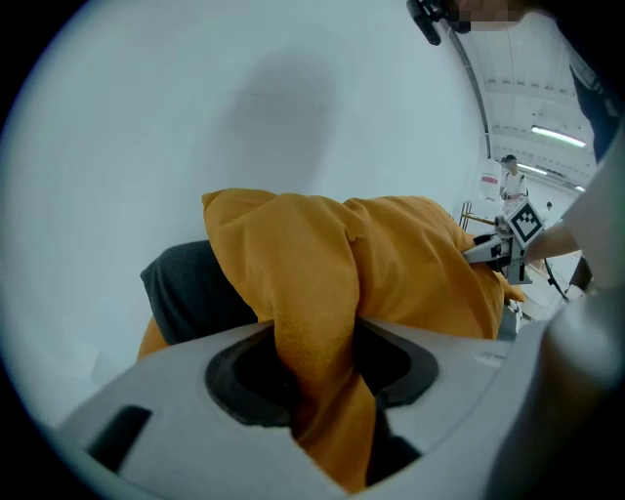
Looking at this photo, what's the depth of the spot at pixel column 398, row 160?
44.4 cm
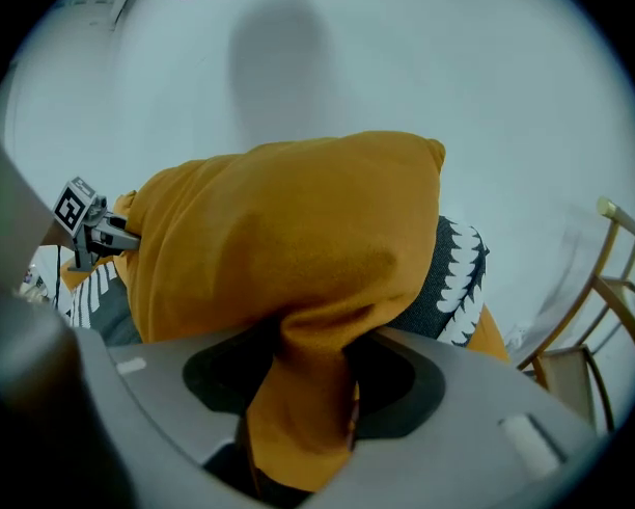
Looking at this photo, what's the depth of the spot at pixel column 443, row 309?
17.8 cm
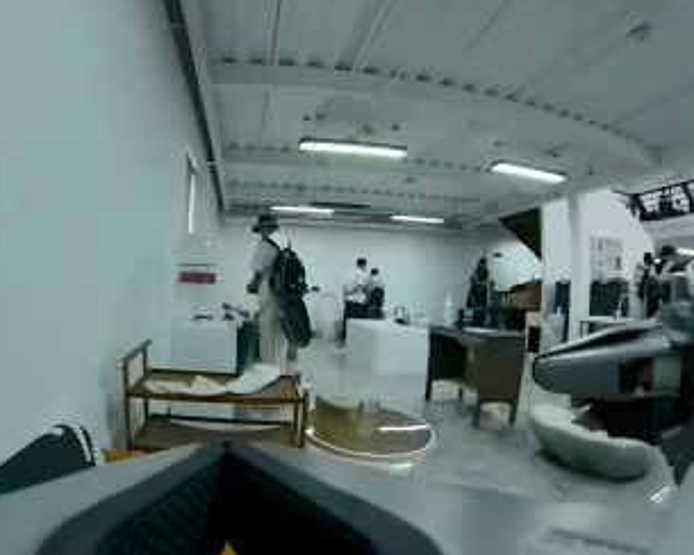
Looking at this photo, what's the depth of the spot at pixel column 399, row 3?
199.9 cm
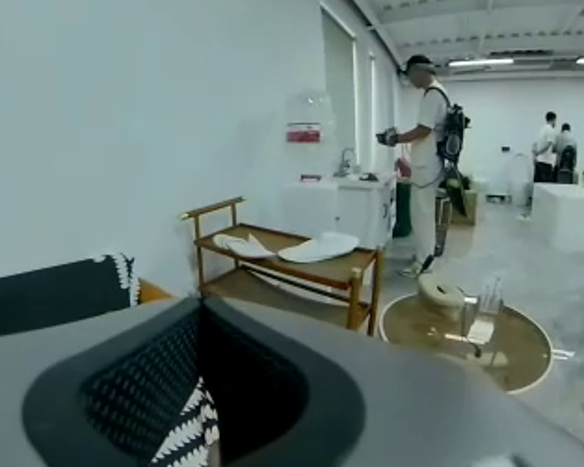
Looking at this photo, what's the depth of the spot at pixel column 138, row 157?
89.8 cm
